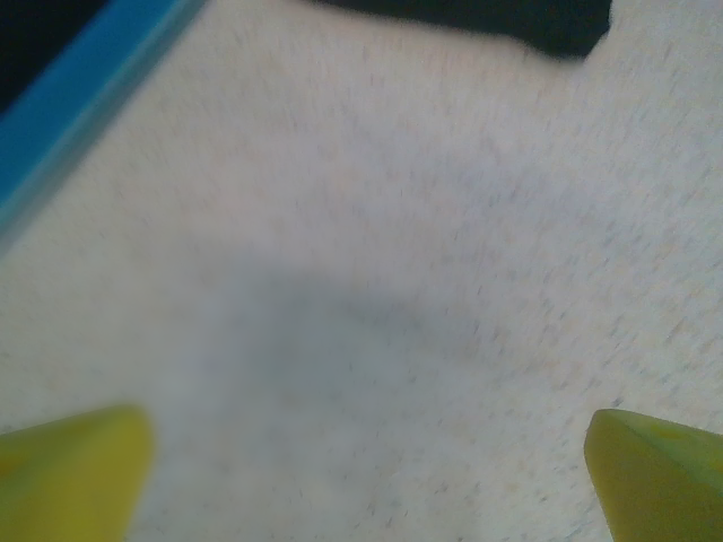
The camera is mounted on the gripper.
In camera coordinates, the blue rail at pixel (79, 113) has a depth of 0.271 metres.
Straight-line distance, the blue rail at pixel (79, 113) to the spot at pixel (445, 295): 0.250 metres.
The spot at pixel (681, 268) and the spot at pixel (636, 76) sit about 0.135 metres from each other.
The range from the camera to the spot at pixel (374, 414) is 0.193 metres.
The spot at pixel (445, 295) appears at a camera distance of 0.216 metres.
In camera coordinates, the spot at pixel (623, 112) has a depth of 0.265 metres.
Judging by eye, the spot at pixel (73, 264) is 0.225 metres from the camera.
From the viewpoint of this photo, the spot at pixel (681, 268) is 0.221 metres away.
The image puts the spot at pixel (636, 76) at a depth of 0.277 metres.
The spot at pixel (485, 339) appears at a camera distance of 0.207 metres.
